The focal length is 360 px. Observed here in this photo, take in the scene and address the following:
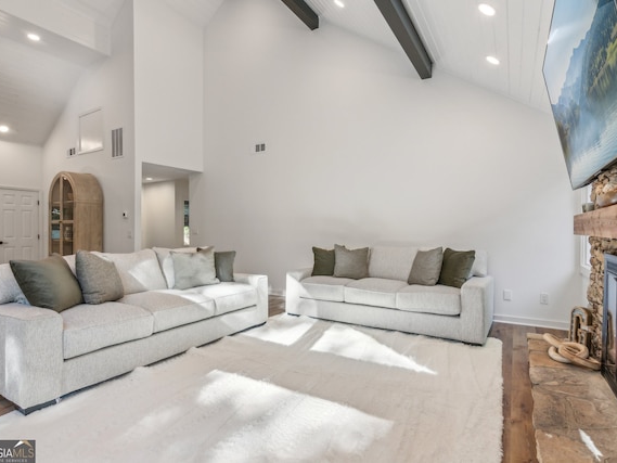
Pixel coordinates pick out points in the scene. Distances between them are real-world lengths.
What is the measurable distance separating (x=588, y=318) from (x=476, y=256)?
156cm

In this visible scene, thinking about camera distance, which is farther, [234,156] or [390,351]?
[234,156]

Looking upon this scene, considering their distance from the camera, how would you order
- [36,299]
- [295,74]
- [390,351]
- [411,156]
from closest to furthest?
[36,299] < [390,351] < [411,156] < [295,74]

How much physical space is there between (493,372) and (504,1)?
8.39 feet

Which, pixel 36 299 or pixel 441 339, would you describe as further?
pixel 441 339

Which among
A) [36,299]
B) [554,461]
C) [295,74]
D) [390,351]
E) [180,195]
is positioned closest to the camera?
[554,461]

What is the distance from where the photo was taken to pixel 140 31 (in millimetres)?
5454

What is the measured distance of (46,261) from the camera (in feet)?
8.66

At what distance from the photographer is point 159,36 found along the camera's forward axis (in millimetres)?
5729

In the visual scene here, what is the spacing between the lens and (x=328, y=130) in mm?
5176

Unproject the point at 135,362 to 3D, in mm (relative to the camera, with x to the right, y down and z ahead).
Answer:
(-1280, 969, 2673)

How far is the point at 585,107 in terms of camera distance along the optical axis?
5.70 ft

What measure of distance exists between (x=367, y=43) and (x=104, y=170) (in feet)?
14.8

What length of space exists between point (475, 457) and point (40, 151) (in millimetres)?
8622

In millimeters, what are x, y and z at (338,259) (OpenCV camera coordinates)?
(376, 347, 4413)

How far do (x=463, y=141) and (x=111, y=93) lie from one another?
5.34m

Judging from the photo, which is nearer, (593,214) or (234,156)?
(593,214)

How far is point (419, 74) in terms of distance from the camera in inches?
169

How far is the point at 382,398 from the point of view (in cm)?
227

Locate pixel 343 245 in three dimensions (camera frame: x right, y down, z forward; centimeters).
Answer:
(46, 19, 474)

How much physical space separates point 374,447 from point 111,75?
20.9ft

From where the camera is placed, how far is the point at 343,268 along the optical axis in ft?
14.2

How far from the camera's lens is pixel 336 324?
3.92m
